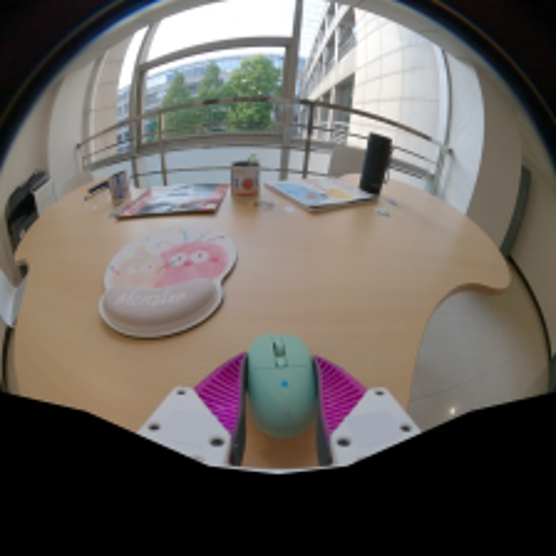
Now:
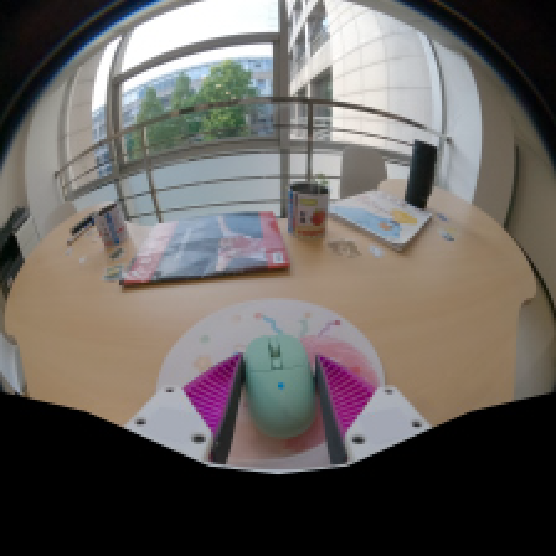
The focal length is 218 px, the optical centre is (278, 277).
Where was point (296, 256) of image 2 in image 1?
[225, 207]
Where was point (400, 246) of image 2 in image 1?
[312, 208]
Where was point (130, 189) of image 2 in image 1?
[144, 167]
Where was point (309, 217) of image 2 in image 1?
[240, 182]
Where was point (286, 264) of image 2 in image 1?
[214, 210]
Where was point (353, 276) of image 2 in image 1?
[256, 220]
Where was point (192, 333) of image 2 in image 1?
[142, 236]
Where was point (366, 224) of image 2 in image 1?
[293, 194]
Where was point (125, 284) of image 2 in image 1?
[118, 217]
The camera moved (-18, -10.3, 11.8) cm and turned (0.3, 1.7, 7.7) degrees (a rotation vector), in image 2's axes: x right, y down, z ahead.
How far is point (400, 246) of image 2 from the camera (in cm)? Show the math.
Match in image 1: (312, 208)
Lens distortion: too large to triangulate
Depth by eye ≈ 34.8 cm
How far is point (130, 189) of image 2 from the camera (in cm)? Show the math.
Match in image 1: (144, 167)
Lens distortion: too large to triangulate
Depth by eye ≈ 153.4 cm
